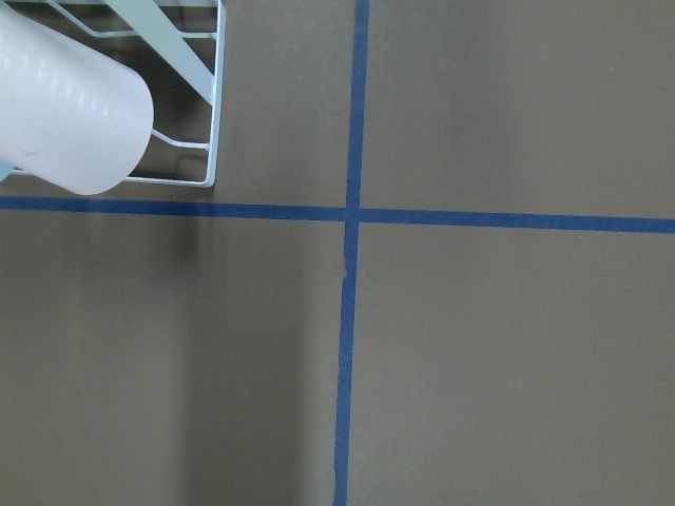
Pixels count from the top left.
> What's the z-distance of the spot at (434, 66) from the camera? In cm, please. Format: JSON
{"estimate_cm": 34.1}
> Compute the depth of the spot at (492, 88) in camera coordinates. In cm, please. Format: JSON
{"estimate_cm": 33.8}
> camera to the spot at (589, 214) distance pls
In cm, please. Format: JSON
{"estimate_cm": 33.4}
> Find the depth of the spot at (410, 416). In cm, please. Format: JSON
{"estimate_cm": 34.1}
